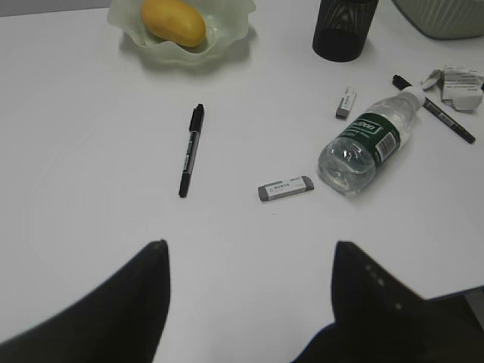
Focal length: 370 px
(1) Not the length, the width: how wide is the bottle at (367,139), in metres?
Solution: Best guess: 0.05 m.
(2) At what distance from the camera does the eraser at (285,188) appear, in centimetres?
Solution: 41 cm, roughly.
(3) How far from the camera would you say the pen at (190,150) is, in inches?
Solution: Estimated at 17 in.
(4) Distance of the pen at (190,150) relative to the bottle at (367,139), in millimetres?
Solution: Close to 199 mm.
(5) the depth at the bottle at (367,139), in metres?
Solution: Approximately 0.38 m.
